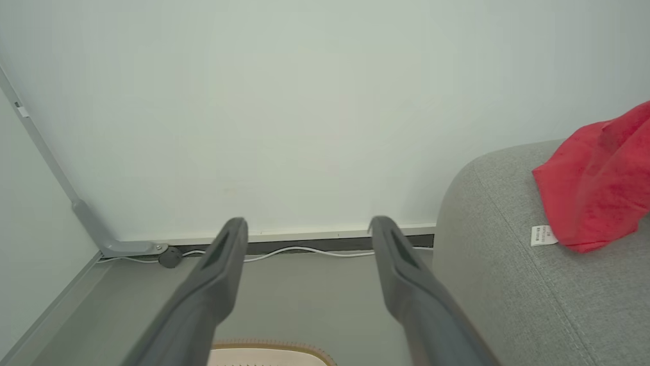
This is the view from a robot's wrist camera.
How much distance separates the camera from the surface at <366, 12>?

522 mm.

How much extra depth does the surface at <174, 10> have over the surface at <587, 216>?

277 mm.

Please compare the surface at <422, 124> and the surface at <618, 219> and say which is nearer to the camera.

The surface at <618, 219>.

If I'm looking through this camera, how far away is the surface at <186, 197>?

730 mm.

